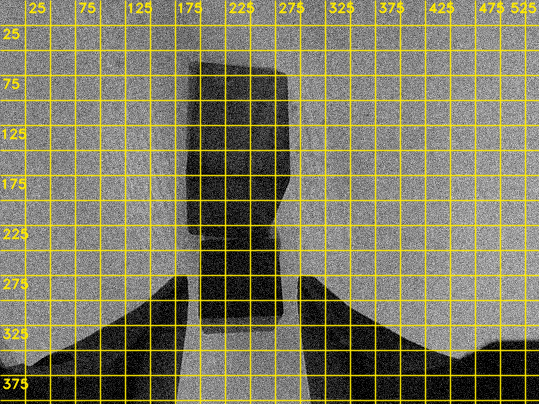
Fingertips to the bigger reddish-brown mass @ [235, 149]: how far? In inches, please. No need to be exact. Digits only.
2
